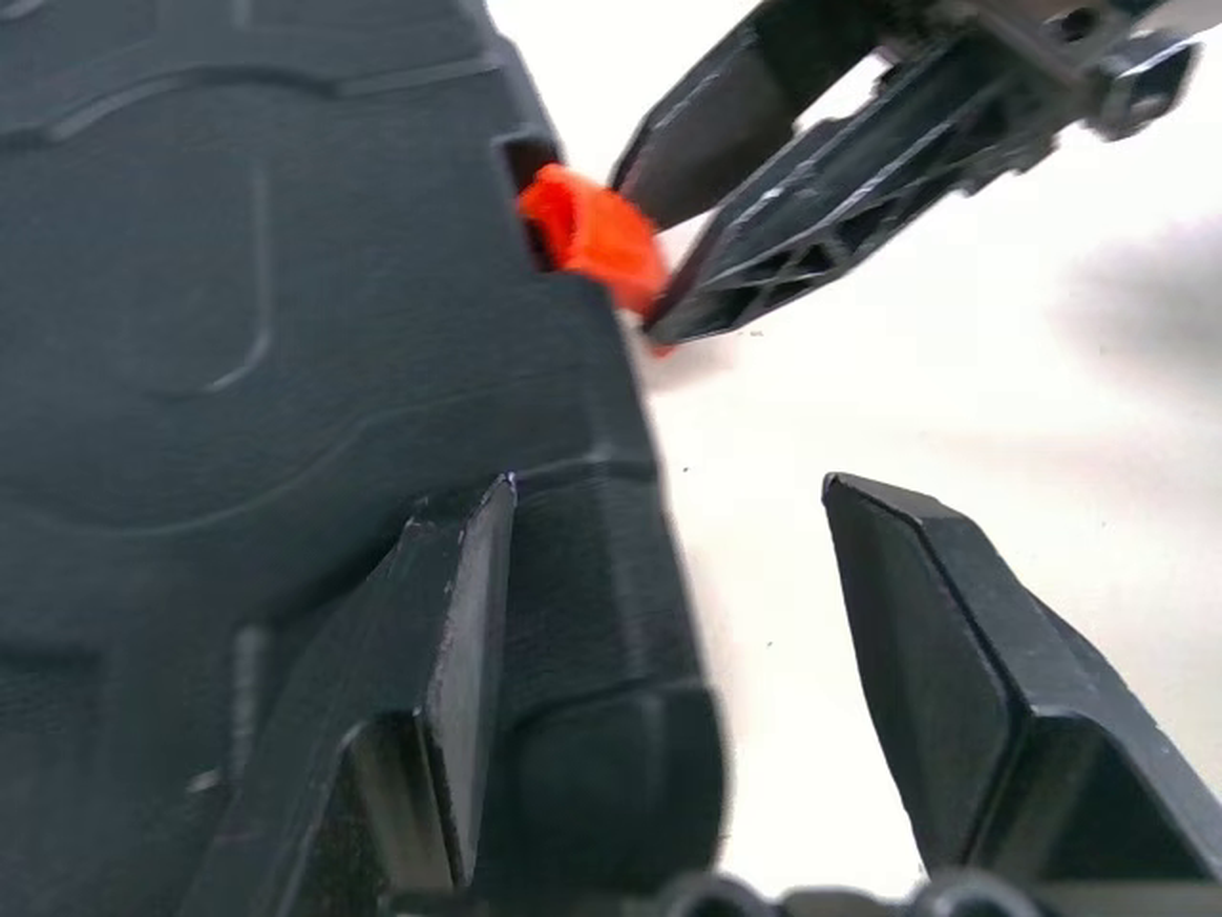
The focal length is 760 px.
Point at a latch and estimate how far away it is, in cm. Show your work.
Pixel: (594, 230)
Edge pixels: (522, 191), (667, 279)
Size in pixels = √((667 - 522)² + (279 - 191)²) = 170 px
Real size ≈ 3.1 cm
Depth = focal length × real size / size in pixels = 760 × 3.1 / 170 = 13.9 cm
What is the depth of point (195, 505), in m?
0.10
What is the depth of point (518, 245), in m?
0.13
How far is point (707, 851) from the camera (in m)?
0.09
